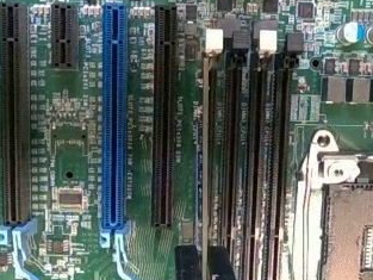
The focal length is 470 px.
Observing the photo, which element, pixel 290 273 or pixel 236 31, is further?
pixel 290 273

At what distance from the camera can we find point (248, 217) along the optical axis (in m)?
0.202

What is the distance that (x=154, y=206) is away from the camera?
7.63 inches

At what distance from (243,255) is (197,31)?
0.097m

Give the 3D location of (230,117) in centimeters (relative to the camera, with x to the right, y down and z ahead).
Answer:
(1.8, -0.9, 19.6)

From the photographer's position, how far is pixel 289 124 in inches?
7.79

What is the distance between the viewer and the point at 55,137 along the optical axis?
0.196 m

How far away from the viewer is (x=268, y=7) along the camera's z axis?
195mm

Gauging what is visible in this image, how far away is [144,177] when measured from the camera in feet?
0.657

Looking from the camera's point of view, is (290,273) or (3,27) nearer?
(3,27)

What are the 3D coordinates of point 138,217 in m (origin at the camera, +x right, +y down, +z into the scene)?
(-0.021, 0.033, 0.202)

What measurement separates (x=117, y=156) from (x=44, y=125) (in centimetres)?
3.5

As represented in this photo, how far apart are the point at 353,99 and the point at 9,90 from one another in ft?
0.459

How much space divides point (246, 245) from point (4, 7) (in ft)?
0.456

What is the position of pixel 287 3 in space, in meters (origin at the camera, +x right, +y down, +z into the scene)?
(0.041, -0.056, 0.195)

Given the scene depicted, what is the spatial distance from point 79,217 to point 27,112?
50 mm

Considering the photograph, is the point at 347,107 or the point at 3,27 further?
the point at 347,107

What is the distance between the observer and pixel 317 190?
203 millimetres

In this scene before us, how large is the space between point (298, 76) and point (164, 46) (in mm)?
58

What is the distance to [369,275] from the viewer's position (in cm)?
20.8

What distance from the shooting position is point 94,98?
7.68 inches
